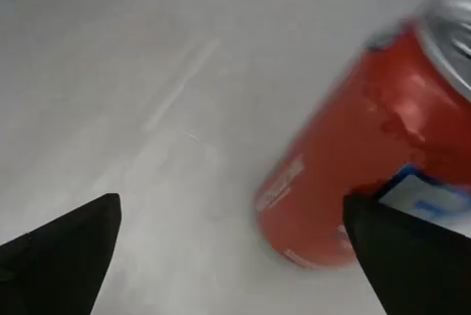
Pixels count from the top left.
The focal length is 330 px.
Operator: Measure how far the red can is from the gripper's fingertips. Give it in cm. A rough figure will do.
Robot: 6 centimeters
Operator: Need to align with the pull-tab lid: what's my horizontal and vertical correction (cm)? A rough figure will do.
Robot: Right: 7 centimeters, up: 6 centimeters
